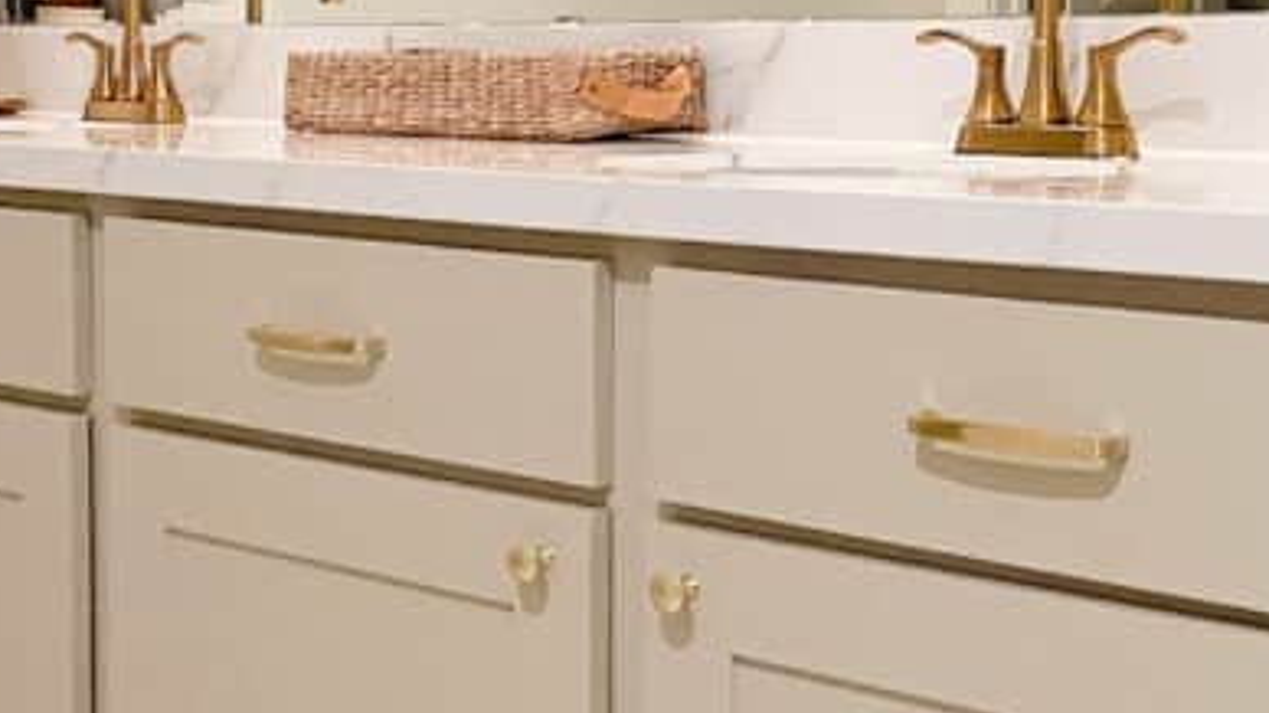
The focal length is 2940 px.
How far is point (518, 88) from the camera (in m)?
2.447
